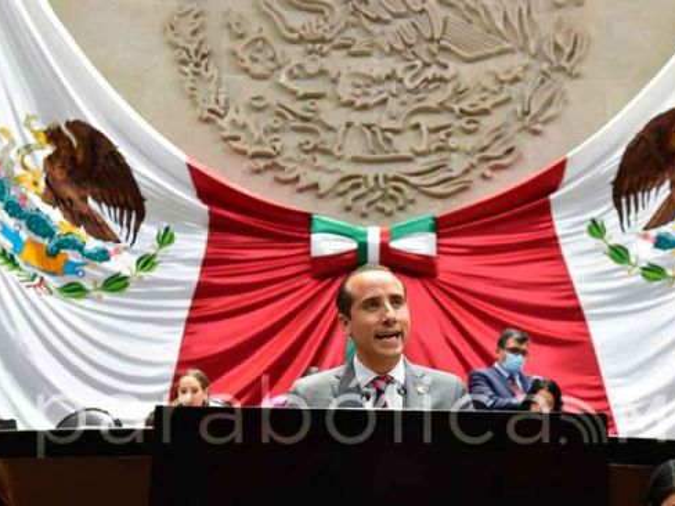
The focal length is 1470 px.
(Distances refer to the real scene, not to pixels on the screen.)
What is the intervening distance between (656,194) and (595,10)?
3.47 feet

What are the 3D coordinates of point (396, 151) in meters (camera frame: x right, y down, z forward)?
(0.30, -0.52, 7.56)

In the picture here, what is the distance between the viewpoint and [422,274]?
731 centimetres

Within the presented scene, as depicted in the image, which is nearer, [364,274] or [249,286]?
[364,274]

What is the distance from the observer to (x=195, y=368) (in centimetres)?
716

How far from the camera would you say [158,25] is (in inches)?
301

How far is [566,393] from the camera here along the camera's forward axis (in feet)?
23.1

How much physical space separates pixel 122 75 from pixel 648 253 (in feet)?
9.23

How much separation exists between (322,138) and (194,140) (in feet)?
2.16

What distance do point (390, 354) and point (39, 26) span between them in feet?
14.5

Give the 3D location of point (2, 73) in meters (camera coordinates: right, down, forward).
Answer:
(-1.64, -0.88, 7.27)

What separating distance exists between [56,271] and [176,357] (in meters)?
0.74

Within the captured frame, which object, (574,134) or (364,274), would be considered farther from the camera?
(574,134)

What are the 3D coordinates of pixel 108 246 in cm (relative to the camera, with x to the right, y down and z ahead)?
(-114, -3, 735)

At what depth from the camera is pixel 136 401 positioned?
710 centimetres

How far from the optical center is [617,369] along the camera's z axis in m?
7.08

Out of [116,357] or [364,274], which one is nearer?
[364,274]

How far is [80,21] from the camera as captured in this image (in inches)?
300

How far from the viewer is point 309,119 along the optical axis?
7.59m

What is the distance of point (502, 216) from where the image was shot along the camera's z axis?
290 inches

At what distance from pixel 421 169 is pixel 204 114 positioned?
1.15m
